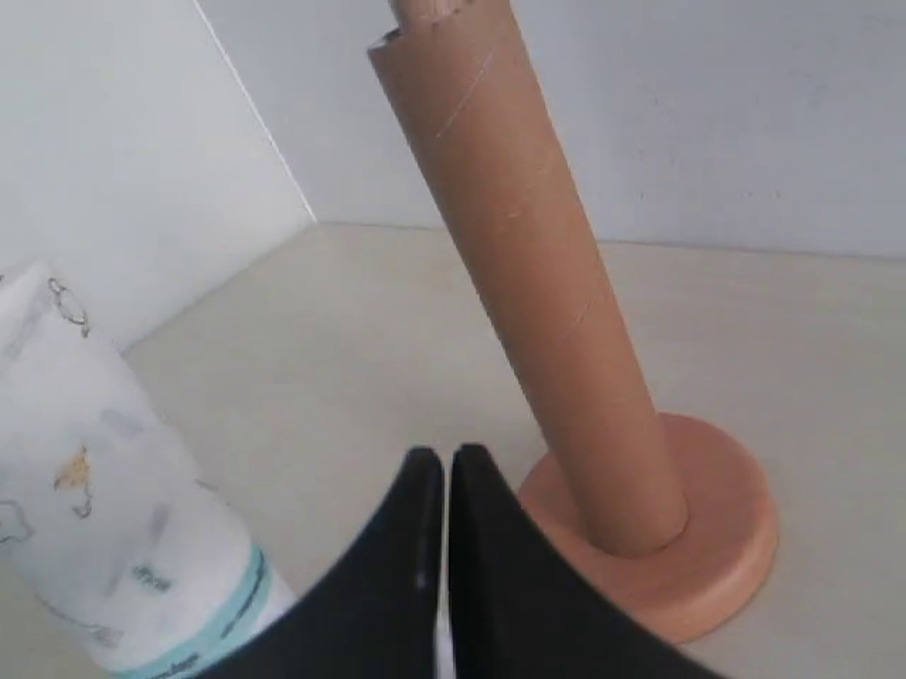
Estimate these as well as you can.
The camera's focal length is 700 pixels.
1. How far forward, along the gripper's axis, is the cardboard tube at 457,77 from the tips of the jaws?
Roughly 12.5 centimeters.
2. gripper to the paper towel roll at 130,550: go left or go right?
Left.
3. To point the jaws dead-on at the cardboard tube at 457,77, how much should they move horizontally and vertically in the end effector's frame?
0.4 centimeters right / 6.4 centimeters up.
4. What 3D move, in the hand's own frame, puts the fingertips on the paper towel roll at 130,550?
12.8 centimeters left / 11.9 centimeters down / 13.3 centimeters forward.
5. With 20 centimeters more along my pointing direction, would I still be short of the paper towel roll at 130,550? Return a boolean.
False
